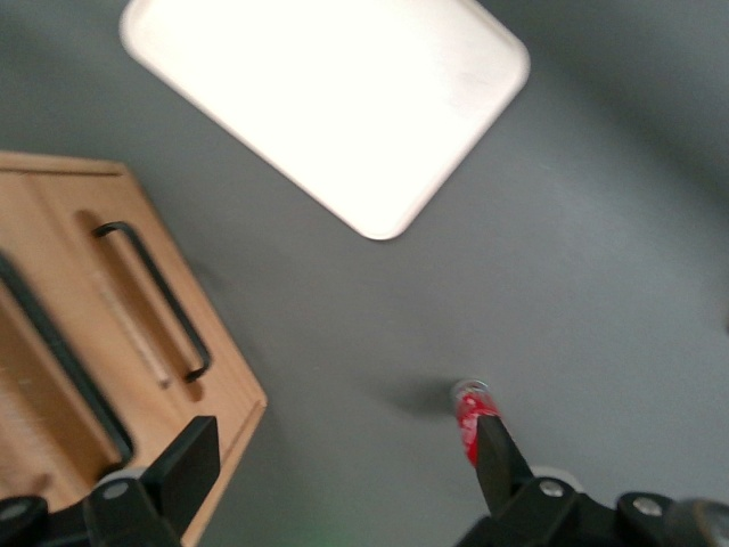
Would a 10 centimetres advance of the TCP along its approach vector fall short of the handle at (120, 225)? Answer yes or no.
yes
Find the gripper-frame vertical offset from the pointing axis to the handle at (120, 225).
Move 6.6 centimetres up.
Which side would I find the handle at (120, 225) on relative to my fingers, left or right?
Confirmed: left.
